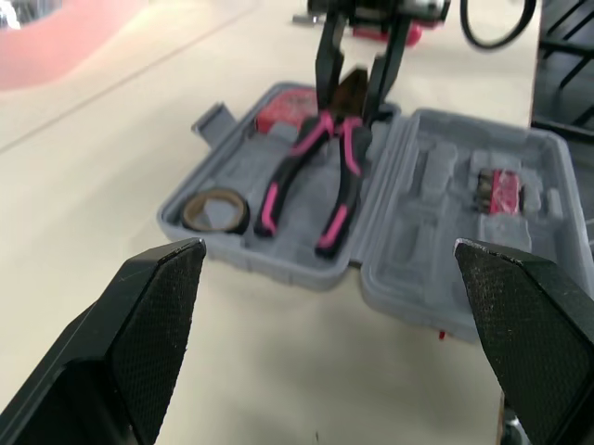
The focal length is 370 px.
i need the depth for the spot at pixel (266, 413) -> Somewhere near 162 millimetres.
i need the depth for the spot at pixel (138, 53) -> Somewhere near 439 millimetres.
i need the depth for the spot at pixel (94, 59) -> Somewhere near 427 millimetres.
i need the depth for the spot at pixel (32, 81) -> Somewhere near 378 millimetres.
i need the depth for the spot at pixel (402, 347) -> Somewhere near 182 millimetres.
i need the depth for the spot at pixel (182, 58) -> Somewhere near 429 millimetres.
